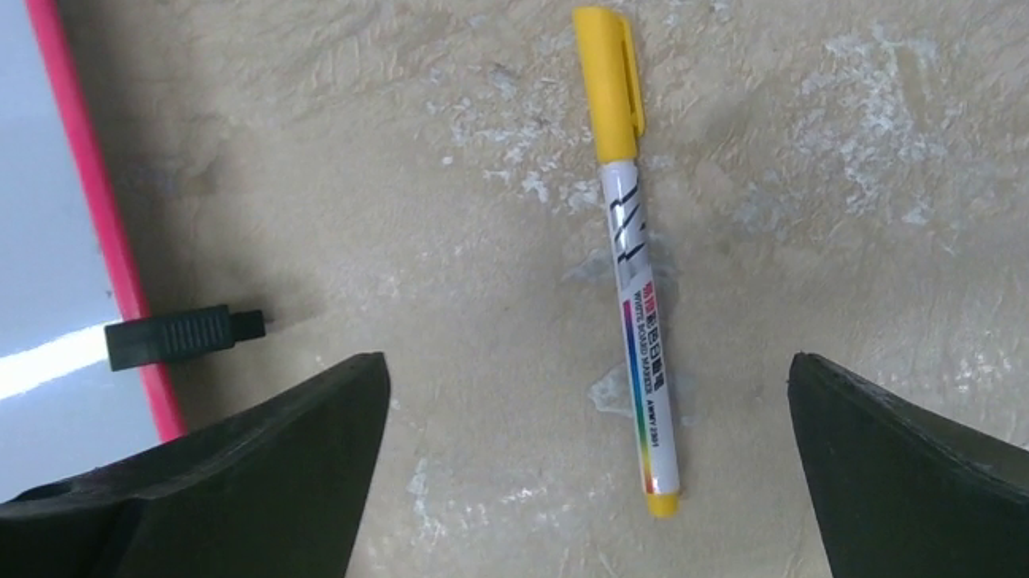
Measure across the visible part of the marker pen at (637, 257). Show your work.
Real size ≈ 14.4 cm
Endpoints: (600, 8), (676, 514)
Size in pixels = √((676 − 600)² + (514 − 8)²) = 512 px
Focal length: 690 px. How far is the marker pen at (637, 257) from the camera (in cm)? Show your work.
Depth = focal length × real size / size in pixels = 690 × 14.4 / 512 = 19.4 cm
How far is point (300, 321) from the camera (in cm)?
22.0
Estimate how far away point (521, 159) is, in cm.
20.1
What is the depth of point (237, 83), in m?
0.214
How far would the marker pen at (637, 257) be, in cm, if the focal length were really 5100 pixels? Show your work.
Depth = focal length × real size / size in pixels = 5100 × 14.4 / 512 = 143.4 cm
